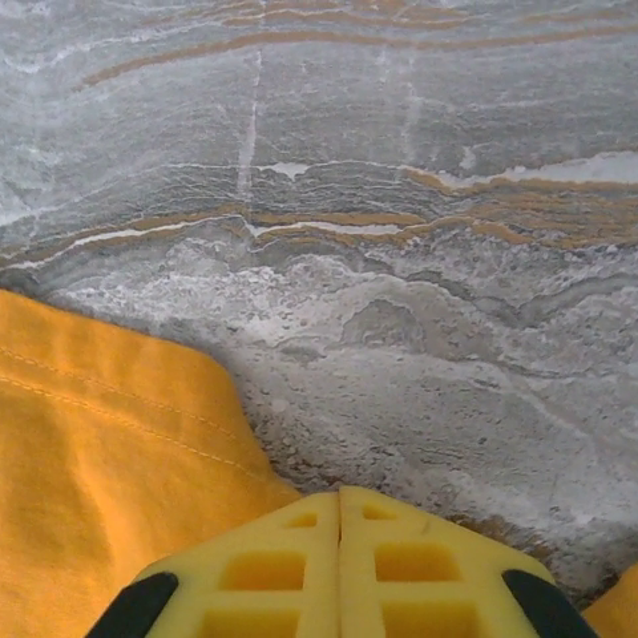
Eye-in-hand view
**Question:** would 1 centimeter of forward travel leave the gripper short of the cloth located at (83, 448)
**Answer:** Yep

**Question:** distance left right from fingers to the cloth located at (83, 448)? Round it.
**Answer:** Looks like 0.06 meters left.

